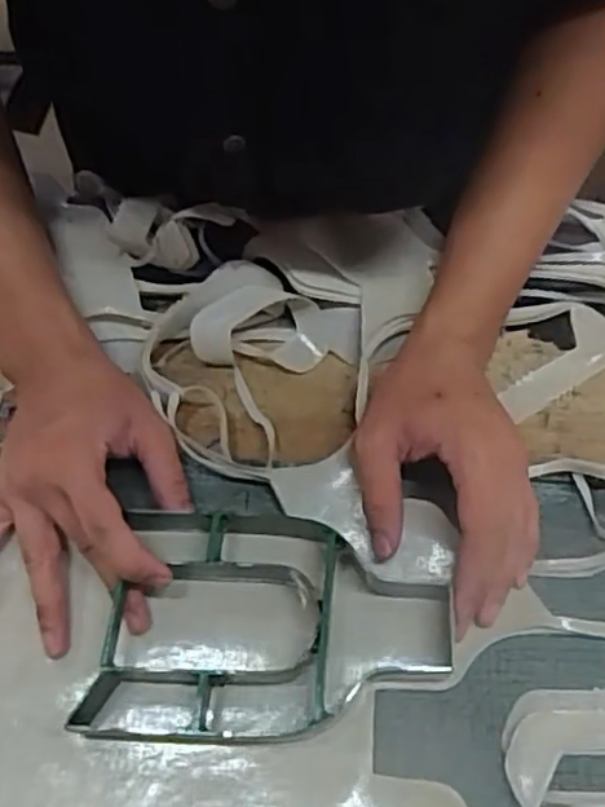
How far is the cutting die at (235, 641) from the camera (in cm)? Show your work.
Opposite edges: (106, 629), (452, 644)
True size ≈ 18.0 cm
Size in the image = √((452 − 106)² + (644 − 629)²) = 346 px
Focal length ≈ 800 px
Depth = focal length × true size / size in the image = 800 × 18.0 / 346 = 41.6 cm
